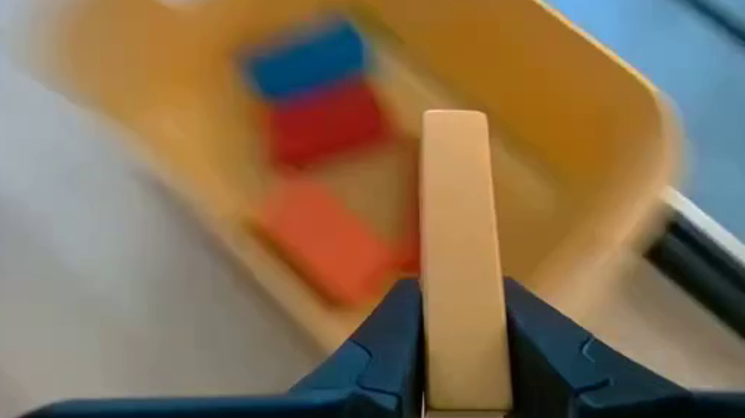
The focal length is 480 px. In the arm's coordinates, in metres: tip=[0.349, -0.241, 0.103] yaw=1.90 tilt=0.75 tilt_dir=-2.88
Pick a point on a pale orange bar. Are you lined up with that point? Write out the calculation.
Pale orange bar: pixel (461, 230)
Going straight down, the gripper lands at: (461, 297)
Gap right in the picture ≈ -0.002 m
Gap up in the picture ≈ 0.009 m
Picture right, in the arm's axes = (cos(yaw), sin(yaw)) = (cos(1.90), sin(1.90)) = (-0.323, 0.946)
Picture up, in the arm's axes = (-sin(yaw), cos(yaw)) = (-0.946, -0.323)
Move = gap right * picture right + gap up * picture up = -0.002 * (-0.323, 0.946) + 0.009 * (-0.946, -0.323) = (-0.008, -0.005) m
Target = tip + move = (0.349, -0.241) + (-0.008, -0.005) = (0.341, -0.246) m
Distance to move = sqrt((-0.008)^2 + (-0.005)^2) = 0.009 m
Lined up (within 0.02 m)? 0.009 < 0.02, so yes
